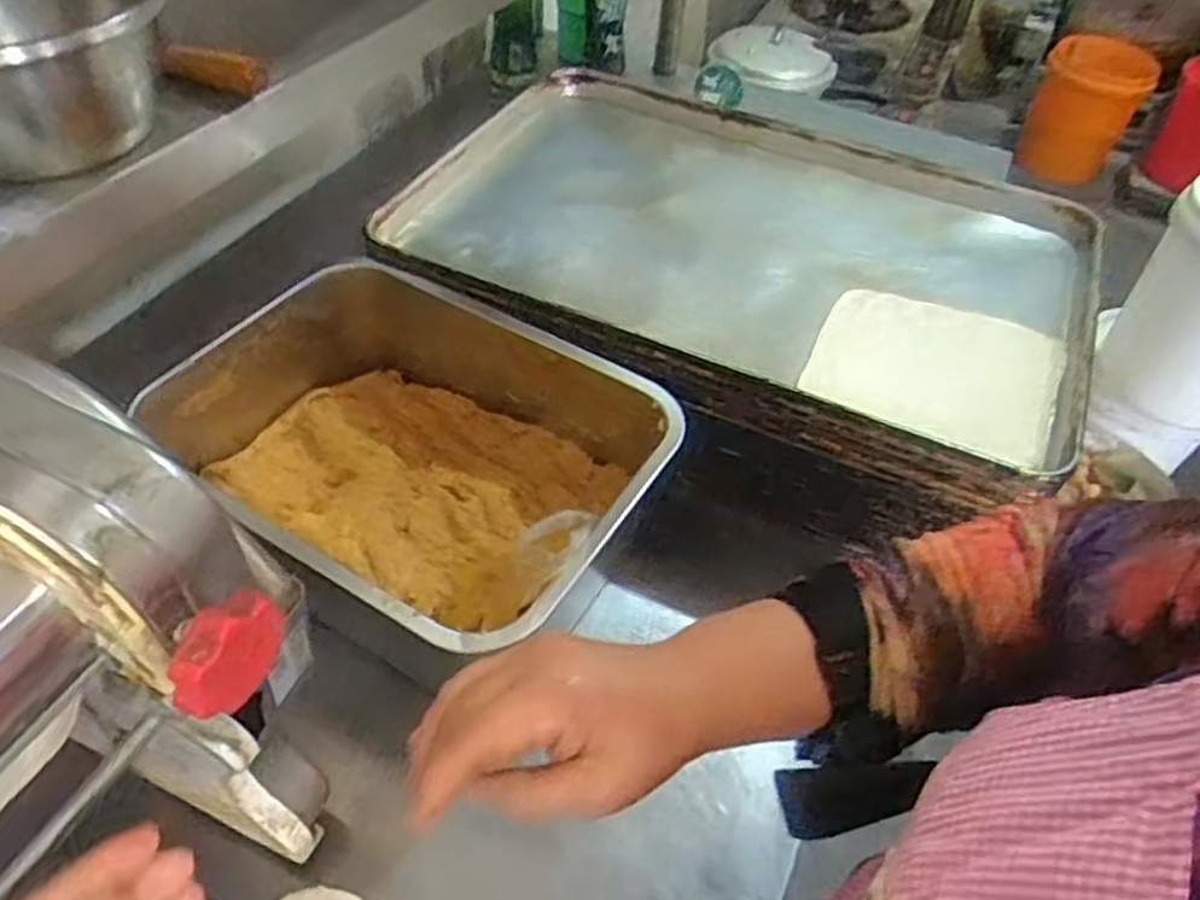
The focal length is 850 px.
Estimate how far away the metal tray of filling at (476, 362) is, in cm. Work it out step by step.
Edges: (238, 323), (602, 550)
Actual size ≈ 33.0 cm
Apparent size = √((602 − 238)² + (550 − 323)²) = 429 px
Depth = focal length × actual size / apparent size = 850 × 33.0 / 429 = 65.4 cm
